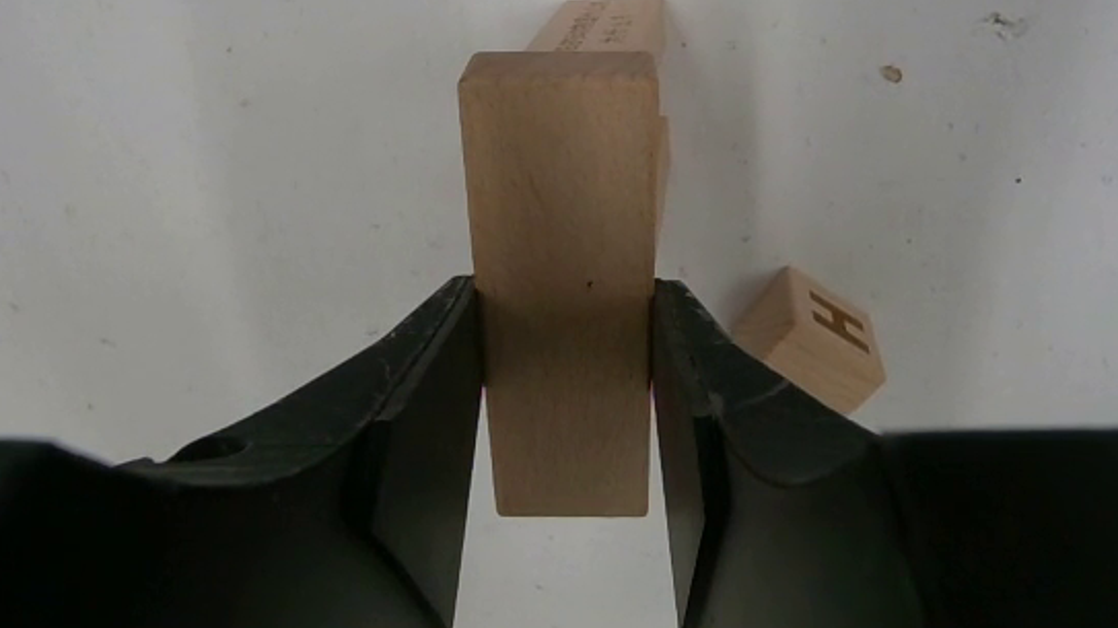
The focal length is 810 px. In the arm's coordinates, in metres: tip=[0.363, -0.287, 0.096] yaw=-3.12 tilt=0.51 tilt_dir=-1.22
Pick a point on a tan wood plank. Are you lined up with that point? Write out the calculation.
Tan wood plank: pixel (563, 260)
Where the gripper would land: (565, 296)
Error right in the image: about 0.003 m
Error up in the image: about 0.014 m
Image right, in the arm's axes = (cos(yaw), sin(yaw)) = (cos(-3.12), sin(-3.12)) = (-1.000, -0.022)
Image up, in the arm's axes = (-sin(yaw), cos(yaw)) = (0.022, -1.000)
Move = error right * image right + error up * image up = 0.003 * (-1.000, -0.022) + 0.014 * (0.022, -1.000) = (-0.003, -0.014) m
New position = tip + move = (0.363, -0.287) + (-0.003, -0.014) = (0.360, -0.301) m
Distance to move = sqrt((-0.003)^2 + (-0.014)^2) = 0.014 m
Lined up (within 0.02 m)? 0.014 < 0.02, so yes
